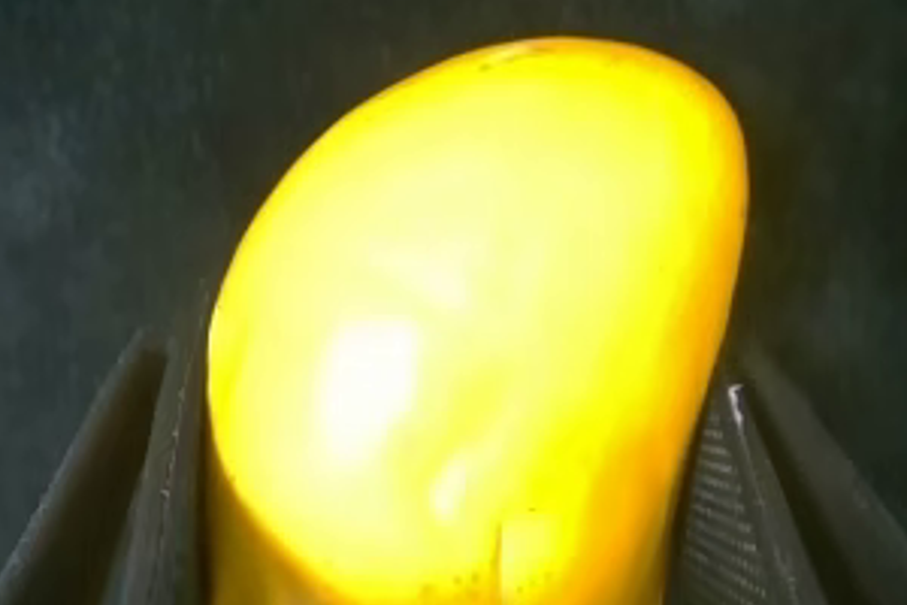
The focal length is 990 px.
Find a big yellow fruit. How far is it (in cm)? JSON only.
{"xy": [467, 334], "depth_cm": 9.7}
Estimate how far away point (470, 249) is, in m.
0.099
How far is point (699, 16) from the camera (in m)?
0.107
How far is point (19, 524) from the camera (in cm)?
14.7
